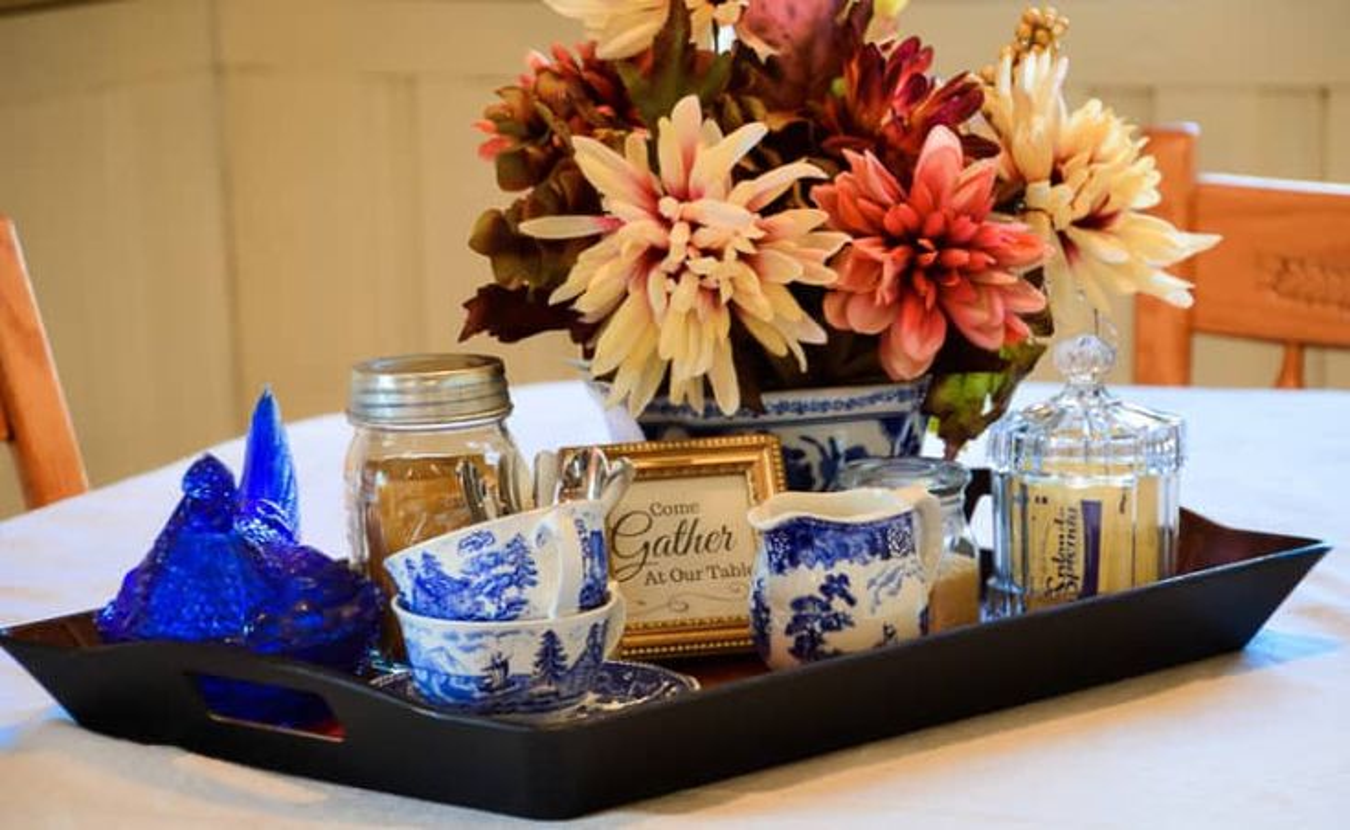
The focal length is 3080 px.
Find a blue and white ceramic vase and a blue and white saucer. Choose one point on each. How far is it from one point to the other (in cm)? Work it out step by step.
Blue and white ceramic vase: at (810, 426), depth ≈ 164.7 cm
Blue and white saucer: at (596, 700), depth ≈ 147.0 cm
Difference in the image plane ≈ 17.1 cm
Depth difference = 164.7 - 147.0 = 17.7 cm
Straight-line distance = √(difference in the image plane² + depth difference²) = √(17.1² + 17.7²) = 24.6 cm
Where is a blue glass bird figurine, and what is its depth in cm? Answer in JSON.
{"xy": [245, 570], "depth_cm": 148.0}
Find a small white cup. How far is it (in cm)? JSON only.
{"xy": [509, 566], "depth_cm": 140.3}
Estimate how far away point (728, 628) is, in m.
1.574
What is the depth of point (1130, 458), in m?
1.621
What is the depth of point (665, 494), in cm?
159.2
